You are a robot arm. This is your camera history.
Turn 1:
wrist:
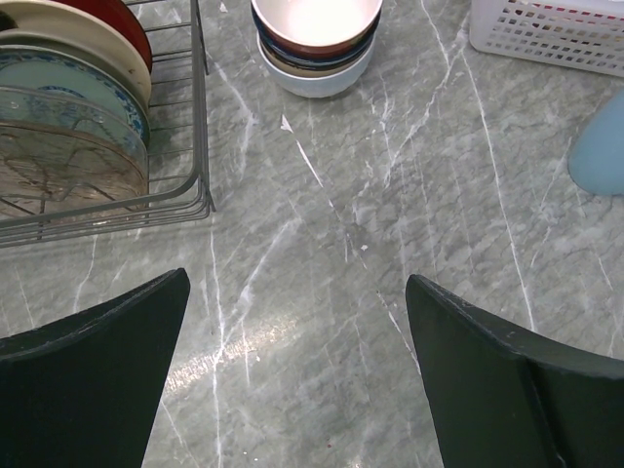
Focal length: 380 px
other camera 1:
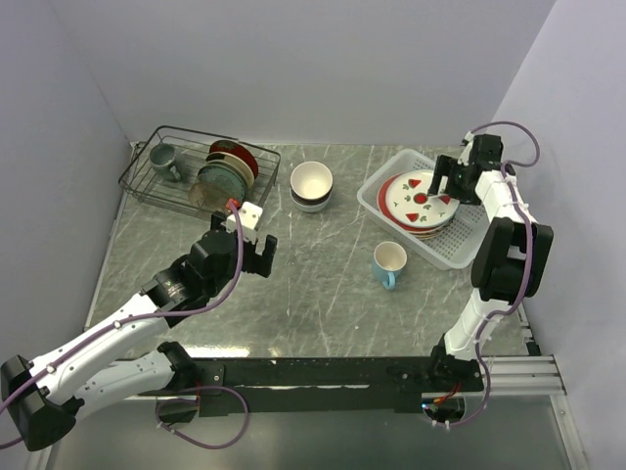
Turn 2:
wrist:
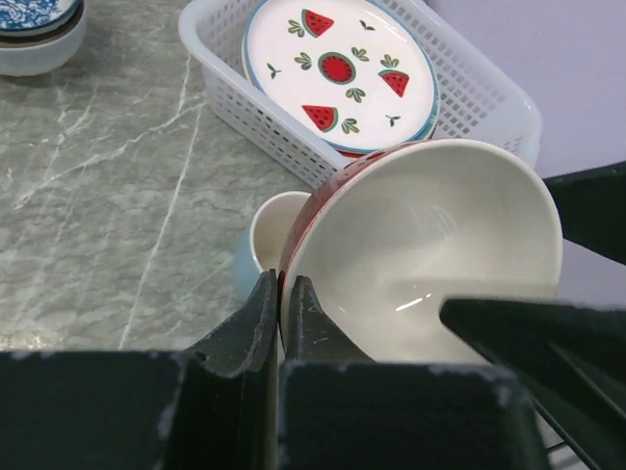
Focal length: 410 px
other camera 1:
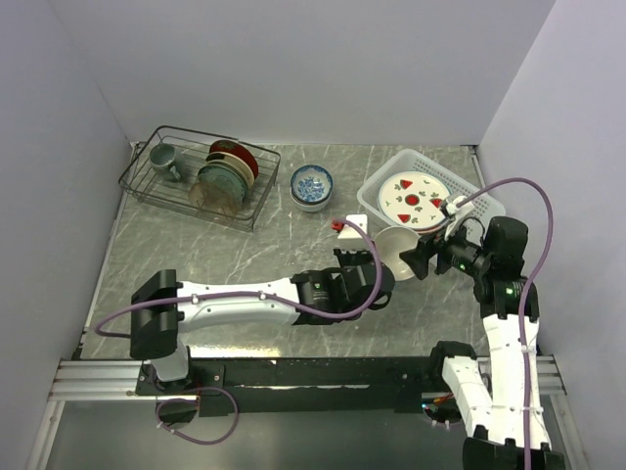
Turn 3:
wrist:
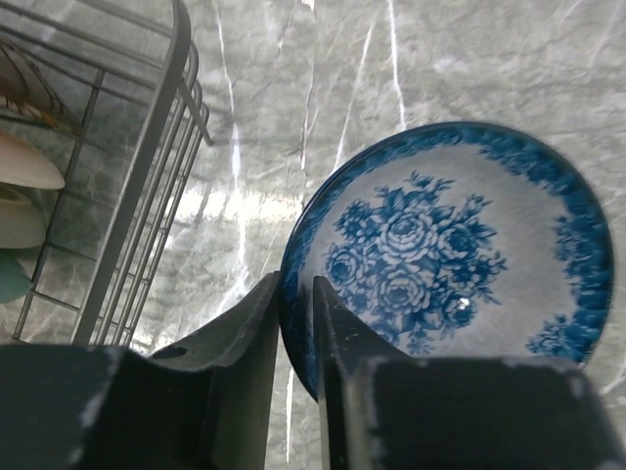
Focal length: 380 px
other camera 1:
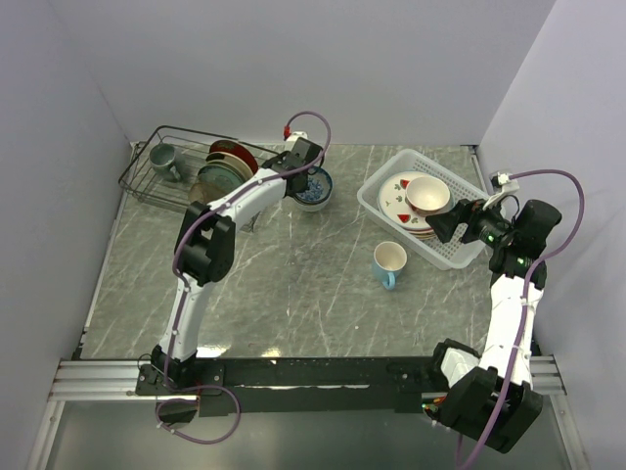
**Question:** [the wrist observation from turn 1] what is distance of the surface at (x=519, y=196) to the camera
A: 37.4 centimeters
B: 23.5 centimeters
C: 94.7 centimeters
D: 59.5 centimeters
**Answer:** A

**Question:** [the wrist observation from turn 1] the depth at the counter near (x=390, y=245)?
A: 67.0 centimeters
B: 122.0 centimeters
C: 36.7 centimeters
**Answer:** C

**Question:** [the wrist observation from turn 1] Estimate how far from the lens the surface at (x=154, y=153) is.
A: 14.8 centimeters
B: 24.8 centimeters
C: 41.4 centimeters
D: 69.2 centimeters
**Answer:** C

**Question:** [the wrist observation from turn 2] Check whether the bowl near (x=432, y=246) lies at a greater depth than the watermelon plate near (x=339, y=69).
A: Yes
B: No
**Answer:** B

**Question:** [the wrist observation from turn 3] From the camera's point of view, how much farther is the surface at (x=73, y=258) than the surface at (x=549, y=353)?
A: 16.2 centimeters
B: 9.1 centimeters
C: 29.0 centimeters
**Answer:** B

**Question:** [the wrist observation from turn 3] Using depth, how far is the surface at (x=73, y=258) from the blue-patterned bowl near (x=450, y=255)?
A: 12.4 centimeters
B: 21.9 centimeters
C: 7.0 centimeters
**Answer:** B

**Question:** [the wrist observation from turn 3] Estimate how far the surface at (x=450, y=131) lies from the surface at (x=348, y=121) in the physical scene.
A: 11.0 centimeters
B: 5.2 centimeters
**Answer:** A

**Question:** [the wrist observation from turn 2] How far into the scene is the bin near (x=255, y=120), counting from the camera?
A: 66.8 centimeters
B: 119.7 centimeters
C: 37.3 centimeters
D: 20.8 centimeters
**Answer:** C

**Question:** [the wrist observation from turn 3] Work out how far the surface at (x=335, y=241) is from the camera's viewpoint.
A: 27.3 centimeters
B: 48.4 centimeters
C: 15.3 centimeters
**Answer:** C

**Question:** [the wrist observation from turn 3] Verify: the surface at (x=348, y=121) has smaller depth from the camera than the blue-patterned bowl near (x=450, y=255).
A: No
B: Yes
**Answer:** A

